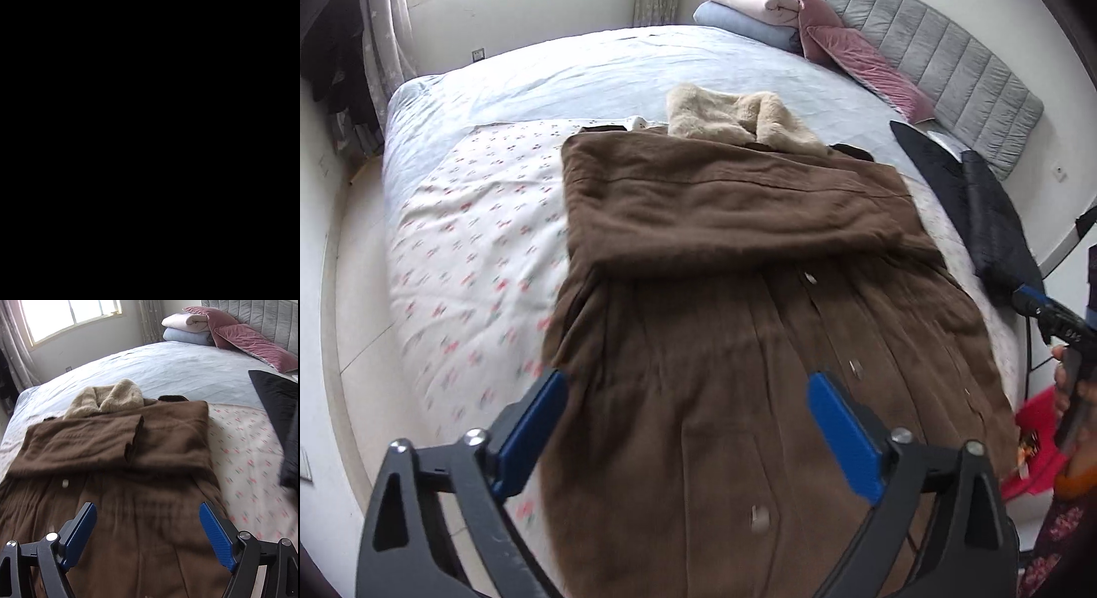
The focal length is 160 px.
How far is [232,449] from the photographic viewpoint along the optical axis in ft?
1.01

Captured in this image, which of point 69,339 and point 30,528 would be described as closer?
point 30,528

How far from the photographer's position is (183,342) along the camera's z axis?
123.1cm

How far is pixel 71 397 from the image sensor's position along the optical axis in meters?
0.68

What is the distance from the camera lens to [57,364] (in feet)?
5.81

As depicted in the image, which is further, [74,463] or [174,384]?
[174,384]

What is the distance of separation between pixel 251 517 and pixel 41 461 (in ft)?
1.49

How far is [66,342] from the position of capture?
1661mm

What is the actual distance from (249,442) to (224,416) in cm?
10.9

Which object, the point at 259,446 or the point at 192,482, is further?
the point at 259,446

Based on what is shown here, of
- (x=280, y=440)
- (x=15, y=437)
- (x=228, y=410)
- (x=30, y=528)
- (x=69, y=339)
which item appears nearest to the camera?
(x=30, y=528)

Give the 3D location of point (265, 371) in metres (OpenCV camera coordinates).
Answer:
(0.658, -0.454, 0.641)

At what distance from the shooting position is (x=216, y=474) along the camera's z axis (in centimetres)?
27.2

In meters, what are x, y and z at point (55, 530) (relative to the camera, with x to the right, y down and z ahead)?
(-0.167, 0.141, 0.219)

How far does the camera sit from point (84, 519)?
3.54 inches

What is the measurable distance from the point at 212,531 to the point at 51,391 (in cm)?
108.1

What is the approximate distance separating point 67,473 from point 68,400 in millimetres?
495

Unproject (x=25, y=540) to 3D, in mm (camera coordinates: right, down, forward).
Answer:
(-227, 162, 190)

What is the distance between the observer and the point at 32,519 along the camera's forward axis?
22.9cm

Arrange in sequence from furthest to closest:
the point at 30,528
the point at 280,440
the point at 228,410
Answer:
the point at 228,410
the point at 280,440
the point at 30,528

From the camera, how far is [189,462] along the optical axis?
0.849 feet

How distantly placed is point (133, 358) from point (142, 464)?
0.99m

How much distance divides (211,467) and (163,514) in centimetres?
11.4
